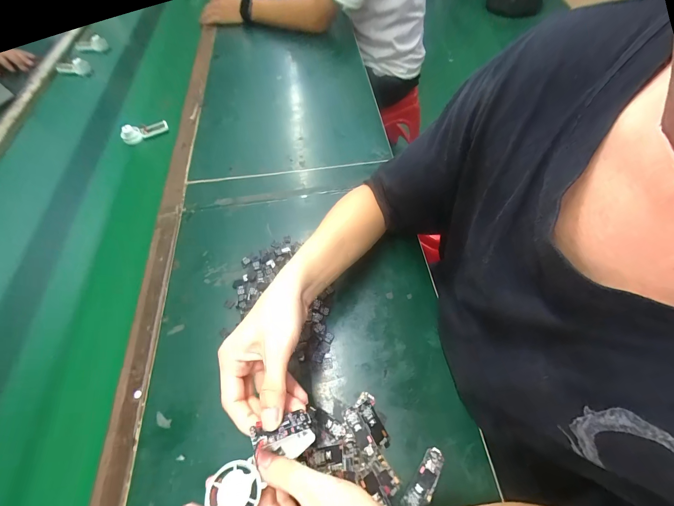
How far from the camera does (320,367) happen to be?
0.375 meters

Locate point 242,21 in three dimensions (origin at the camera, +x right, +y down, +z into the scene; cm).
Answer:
(-24.3, -59.3, 74.3)

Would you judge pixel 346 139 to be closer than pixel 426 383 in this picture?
No

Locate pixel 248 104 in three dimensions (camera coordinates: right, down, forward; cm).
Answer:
(-23.0, -38.5, 75.2)

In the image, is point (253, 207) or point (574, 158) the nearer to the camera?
point (574, 158)

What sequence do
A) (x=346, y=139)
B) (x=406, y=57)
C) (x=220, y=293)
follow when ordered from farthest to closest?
(x=406, y=57)
(x=346, y=139)
(x=220, y=293)

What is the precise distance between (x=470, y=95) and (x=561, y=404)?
261 millimetres

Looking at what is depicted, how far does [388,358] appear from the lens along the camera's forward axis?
37.7 centimetres

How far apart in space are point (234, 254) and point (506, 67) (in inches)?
15.93

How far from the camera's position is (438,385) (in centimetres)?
35.7

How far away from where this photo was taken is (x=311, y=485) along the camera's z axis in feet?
0.736

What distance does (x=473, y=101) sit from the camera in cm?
25.7

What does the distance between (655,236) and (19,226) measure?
142.7 cm

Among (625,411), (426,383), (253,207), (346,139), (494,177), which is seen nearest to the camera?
(625,411)

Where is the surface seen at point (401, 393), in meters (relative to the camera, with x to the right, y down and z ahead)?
(0.080, 0.173, 0.357)

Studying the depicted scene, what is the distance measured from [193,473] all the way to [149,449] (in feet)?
0.207

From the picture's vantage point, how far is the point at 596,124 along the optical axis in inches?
7.02

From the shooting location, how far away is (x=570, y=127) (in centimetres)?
19.1

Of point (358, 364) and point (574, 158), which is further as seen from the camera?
point (358, 364)

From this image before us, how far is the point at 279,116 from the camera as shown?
815mm

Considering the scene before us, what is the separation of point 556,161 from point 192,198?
0.528 meters

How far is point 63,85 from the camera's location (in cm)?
77.9

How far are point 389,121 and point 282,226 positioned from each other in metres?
0.844
